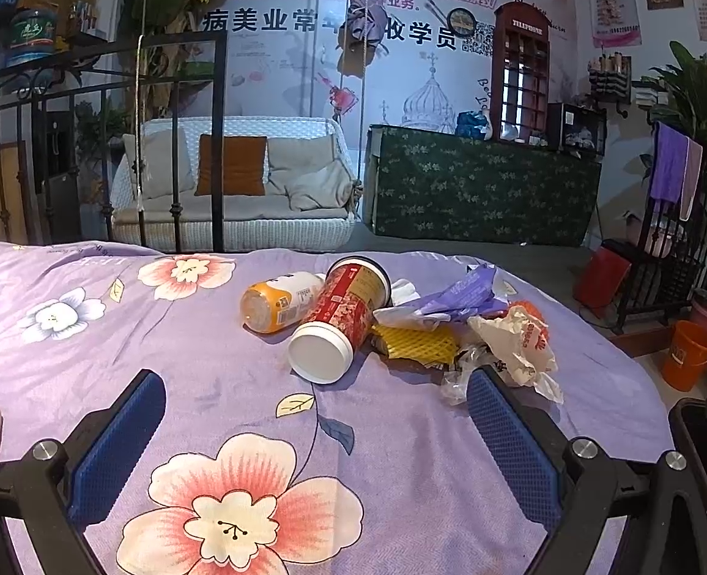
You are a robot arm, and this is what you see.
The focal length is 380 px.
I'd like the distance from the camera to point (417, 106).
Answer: 2.591 m
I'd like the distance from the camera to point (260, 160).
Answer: 1.869 m
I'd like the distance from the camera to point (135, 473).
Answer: 0.225 m
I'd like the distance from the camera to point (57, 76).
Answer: 1.421 m
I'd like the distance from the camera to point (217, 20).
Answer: 2.096 m
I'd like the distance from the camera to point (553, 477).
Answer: 0.066 m
